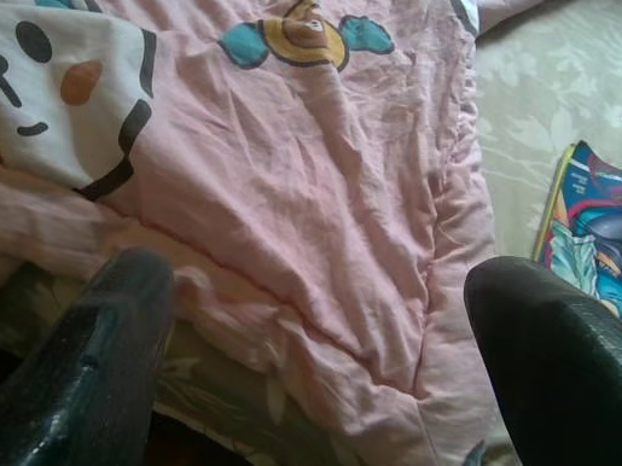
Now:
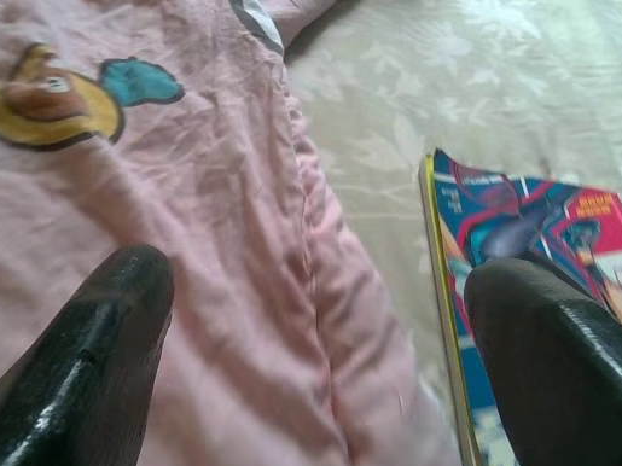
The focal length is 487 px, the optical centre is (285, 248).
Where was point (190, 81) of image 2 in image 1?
[400, 42]
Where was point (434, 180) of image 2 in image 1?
[568, 163]
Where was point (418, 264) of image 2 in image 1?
[528, 221]
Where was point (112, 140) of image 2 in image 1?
[338, 70]
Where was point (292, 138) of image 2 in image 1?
[461, 99]
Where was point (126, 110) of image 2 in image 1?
[351, 52]
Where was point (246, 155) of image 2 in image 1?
[424, 102]
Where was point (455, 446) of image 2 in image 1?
hidden
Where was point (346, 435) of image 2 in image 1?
[429, 294]
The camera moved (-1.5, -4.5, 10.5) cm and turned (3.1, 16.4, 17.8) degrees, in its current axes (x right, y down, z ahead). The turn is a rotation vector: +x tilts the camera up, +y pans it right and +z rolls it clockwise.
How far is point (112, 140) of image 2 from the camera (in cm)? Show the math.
In image 1: (338, 70)
Lens distortion: small
Without the rotation = (338, 70) rotated by (-3.1, -16.4, -17.8) degrees = (146, 109)
Disparity in x = 146 − 112 = 34 px
Pixels from centre = 146 − 285 = -139 px
Depth = (focal length × move right − pixels from centre × move ahead) ÷ disparity = (487 × (-1.5) − (-139) × 10.5) ÷ 34 = (-730.5 − (-1459.5)) ÷ 34 = 729 ÷ 34 = 21.4 cm
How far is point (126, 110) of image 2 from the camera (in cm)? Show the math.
In image 1: (351, 52)
Lens distortion: small
Without the rotation = (351, 52) rotated by (-3.1, -16.4, -17.8) degrees = (154, 89)
Disparity in x = 154 − 126 = 28 px
Pixels from centre = 154 − 285 = -131 px
Depth = (focal length × move right − pixels from centre × move ahead) ÷ disparity = (487 × (-1.5) − (-131) × 10.5) ÷ 28 = (-730.5 − (-1375.5)) ÷ 28 = 645 ÷ 28 = 23.0 cm
